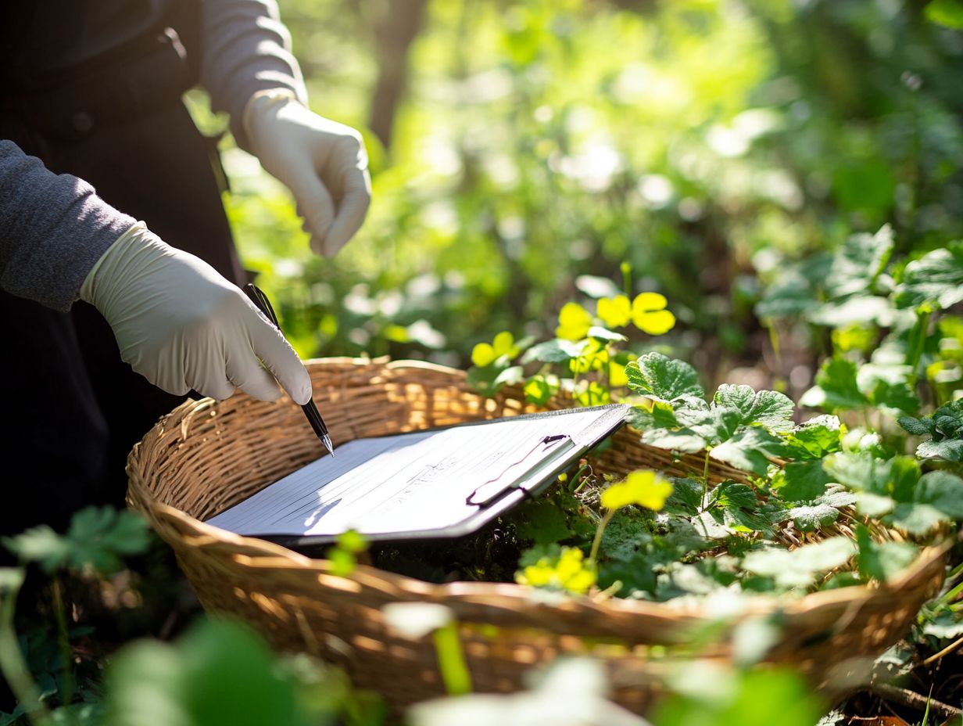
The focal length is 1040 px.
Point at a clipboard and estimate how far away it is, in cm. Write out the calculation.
Position in the image: (420, 479)
Edge pixels: (207, 522), (623, 422)
Span in pixels = √((623 − 207)² + (522 − 422)²) = 428 px
Physical span ≈ 27.7 cm
Distance from the camera = focal length × physical span ÷ span in pixels = 1040 × 27.7 ÷ 428 = 67.3 cm
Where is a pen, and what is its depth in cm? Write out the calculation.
Position in the image: (307, 406)
Edge pixels: (252, 282), (332, 454)
Span in pixels = √((332 − 252)² + (454 − 282)²) = 190 px
Physical span ≈ 13.7 cm
Distance from the camera = focal length × physical span ÷ span in pixels = 1040 × 13.7 ÷ 190 = 75.0 cm
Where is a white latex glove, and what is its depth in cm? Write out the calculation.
Position in the image: (187, 322)
Edge pixels: (98, 262), (306, 401)
Span in pixels = √((306 − 98)² + (401 − 262)²) = 250 px
Physical span ≈ 16.9 cm
Distance from the camera = focal length × physical span ÷ span in pixels = 1040 × 16.9 ÷ 250 = 70.3 cm
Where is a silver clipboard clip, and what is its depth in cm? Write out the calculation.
Position in the image: (500, 486)
Edge pixels: (466, 503), (567, 434)
Span in pixels = √((567 − 466)² + (503 − 434)²) = 122 px
Physical span ≈ 7.1 cm
Distance from the camera = focal length × physical span ÷ span in pixels = 1040 × 7.1 ÷ 122 = 60.5 cm
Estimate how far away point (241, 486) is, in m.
0.77
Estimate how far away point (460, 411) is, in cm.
87.0
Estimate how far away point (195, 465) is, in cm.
72.2
